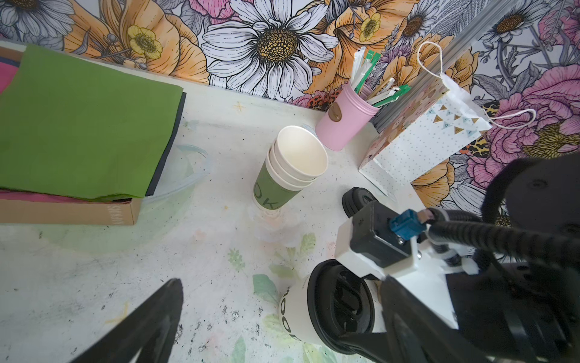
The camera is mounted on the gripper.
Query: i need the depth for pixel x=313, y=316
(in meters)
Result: That's 0.212 m.
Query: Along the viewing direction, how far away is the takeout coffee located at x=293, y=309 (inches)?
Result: I'd say 9.9 in.
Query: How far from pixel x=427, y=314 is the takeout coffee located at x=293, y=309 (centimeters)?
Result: ~21.3 cm
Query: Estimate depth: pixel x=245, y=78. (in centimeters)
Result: 55.3 cm, roughly.
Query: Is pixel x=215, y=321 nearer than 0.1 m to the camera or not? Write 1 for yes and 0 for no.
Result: 0
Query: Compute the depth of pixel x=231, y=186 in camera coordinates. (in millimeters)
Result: Looks like 381 mm.
